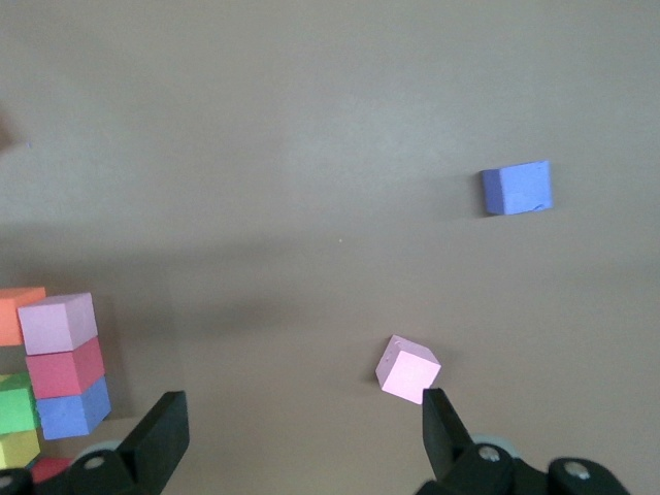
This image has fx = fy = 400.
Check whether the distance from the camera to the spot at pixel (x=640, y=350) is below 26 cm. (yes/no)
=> no
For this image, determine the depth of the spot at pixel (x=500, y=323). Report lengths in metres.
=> Close to 0.581 m.
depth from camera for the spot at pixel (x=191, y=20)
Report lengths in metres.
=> Depth: 0.507 m.
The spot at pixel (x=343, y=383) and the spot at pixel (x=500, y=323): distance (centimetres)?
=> roughly 24.6 cm
